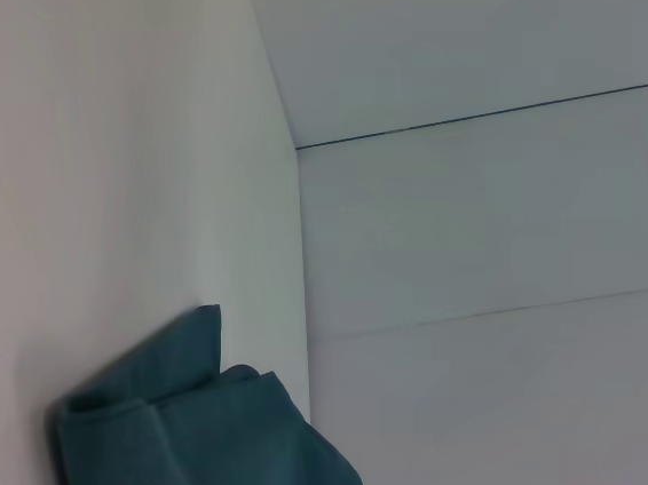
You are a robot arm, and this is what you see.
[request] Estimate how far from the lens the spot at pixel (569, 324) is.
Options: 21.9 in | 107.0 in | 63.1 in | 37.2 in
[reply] 37.2 in
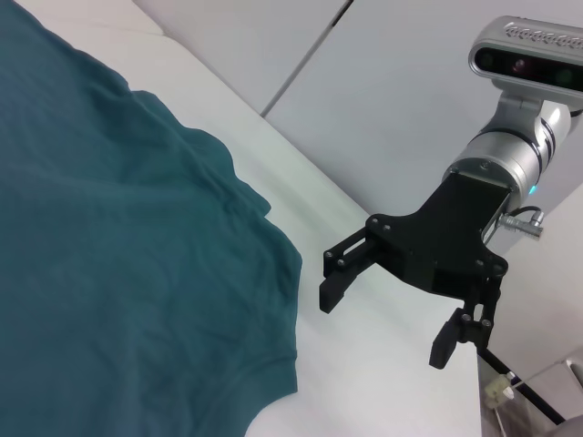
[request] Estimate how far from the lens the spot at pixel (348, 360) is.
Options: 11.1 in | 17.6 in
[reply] 17.6 in
